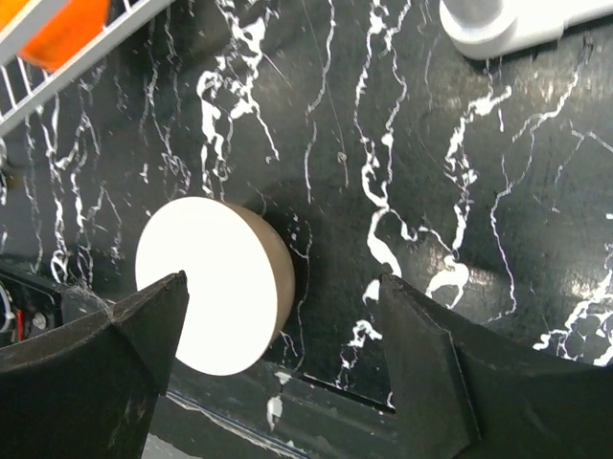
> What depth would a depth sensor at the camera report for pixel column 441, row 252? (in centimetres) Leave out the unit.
25.1
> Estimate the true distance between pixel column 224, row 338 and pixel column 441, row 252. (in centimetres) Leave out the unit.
14.5
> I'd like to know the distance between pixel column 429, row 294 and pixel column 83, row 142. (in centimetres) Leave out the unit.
33.9
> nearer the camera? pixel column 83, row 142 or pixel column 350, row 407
pixel column 350, row 407
